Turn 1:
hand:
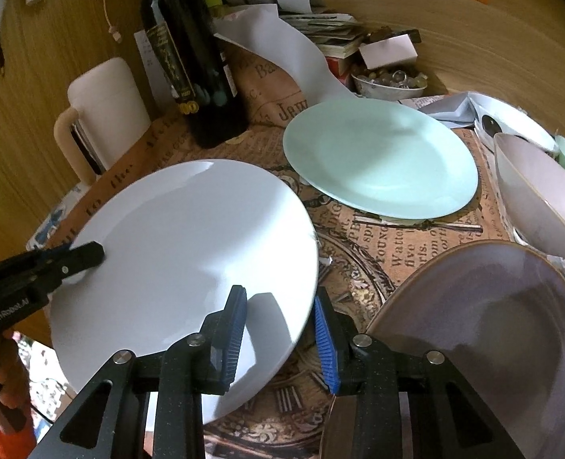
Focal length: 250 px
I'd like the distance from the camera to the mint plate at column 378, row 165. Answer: 7.9 inches
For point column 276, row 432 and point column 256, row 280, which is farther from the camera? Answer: point column 256, row 280
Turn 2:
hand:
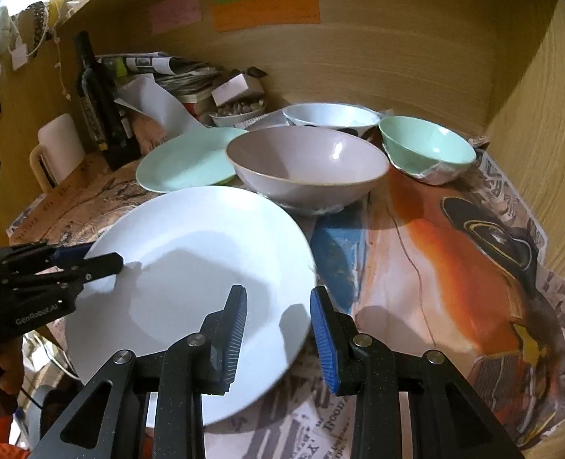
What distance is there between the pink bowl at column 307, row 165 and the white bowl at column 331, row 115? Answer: 6.5 inches
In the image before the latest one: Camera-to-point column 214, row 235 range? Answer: 6.4 inches
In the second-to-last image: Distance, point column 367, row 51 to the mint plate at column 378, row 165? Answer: 6.9 inches
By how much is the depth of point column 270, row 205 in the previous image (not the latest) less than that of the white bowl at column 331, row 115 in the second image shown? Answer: 9.2 inches
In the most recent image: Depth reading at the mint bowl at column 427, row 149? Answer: 12.9 inches
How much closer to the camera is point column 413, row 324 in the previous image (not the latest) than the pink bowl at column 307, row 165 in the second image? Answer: 7.5 inches
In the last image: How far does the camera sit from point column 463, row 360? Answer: 4.6 inches
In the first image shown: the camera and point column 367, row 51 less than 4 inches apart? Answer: nope
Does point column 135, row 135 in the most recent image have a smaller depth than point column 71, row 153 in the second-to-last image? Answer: nope
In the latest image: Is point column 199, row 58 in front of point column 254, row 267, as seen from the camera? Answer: nope
